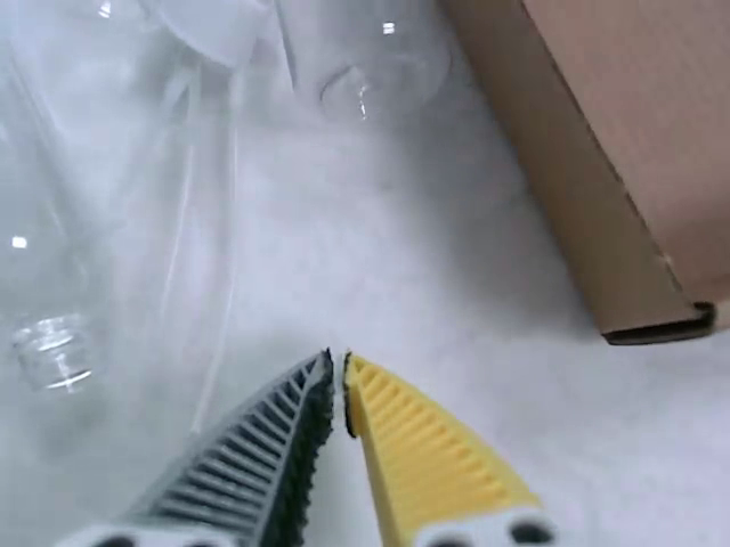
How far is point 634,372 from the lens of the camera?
146 millimetres

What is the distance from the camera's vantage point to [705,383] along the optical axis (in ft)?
0.468

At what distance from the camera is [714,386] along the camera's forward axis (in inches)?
5.63

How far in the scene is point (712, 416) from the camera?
143mm
